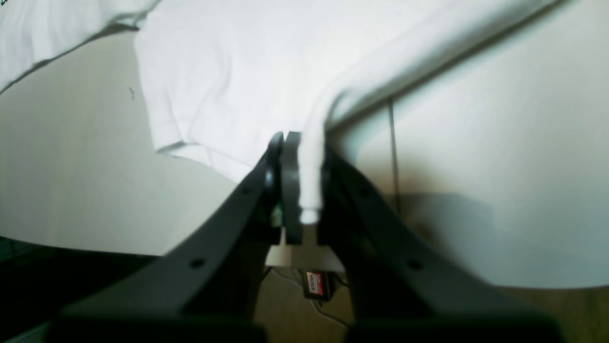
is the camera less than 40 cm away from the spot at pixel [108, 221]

yes

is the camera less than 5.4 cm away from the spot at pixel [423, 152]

no

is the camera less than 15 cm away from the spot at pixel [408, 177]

yes

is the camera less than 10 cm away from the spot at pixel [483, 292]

yes

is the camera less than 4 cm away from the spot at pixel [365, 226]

no

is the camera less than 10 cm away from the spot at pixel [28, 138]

no

